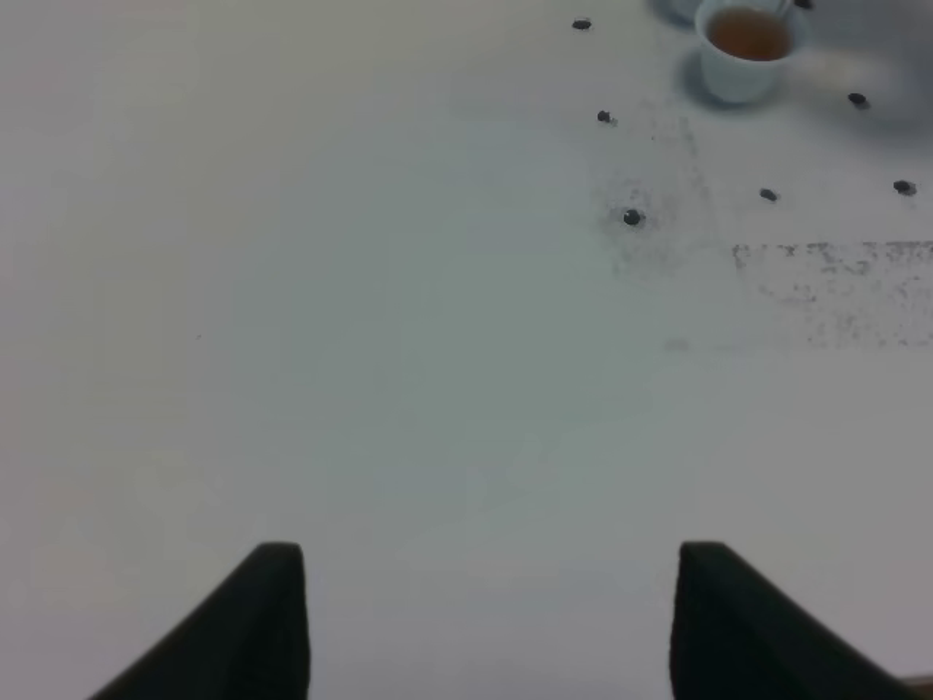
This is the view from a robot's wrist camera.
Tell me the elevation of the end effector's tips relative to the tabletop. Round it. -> 15 centimetres.
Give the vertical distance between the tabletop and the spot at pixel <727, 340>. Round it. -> 0 centimetres.
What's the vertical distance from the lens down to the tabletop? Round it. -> 27 centimetres.
